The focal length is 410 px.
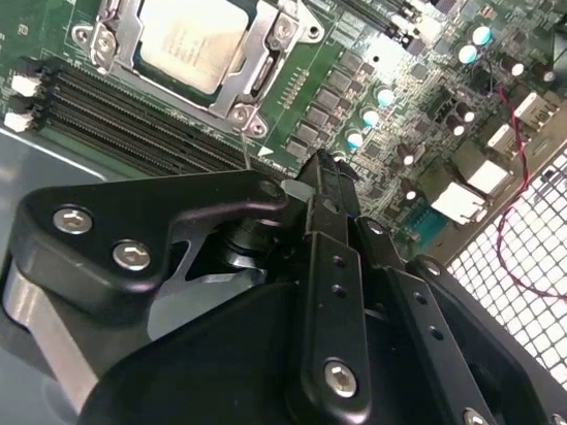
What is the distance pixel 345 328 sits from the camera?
0.240 ft

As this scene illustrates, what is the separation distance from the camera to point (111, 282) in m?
0.07

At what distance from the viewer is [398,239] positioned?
0.25 m

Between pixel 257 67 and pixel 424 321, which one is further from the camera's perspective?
pixel 257 67

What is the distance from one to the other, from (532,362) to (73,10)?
8.67 inches

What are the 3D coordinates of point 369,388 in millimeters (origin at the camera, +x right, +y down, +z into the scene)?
(13, 27, 64)

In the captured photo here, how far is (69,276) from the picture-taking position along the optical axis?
0.218 ft

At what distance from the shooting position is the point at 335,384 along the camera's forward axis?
62 millimetres

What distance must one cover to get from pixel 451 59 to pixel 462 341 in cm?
14.3

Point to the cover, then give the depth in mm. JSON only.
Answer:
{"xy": [264, 46], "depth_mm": 185}

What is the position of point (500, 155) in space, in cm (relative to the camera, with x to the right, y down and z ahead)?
(10.7, -2.8, 19.6)

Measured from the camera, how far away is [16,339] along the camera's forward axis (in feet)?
0.26

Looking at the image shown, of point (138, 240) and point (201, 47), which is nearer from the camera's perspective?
point (138, 240)

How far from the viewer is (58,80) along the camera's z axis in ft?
0.66

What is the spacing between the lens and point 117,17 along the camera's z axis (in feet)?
0.60

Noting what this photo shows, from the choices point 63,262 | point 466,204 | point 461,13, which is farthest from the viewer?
point 466,204

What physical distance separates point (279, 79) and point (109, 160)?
10.4 cm

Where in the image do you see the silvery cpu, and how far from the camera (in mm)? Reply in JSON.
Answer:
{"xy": [192, 31], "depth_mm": 181}
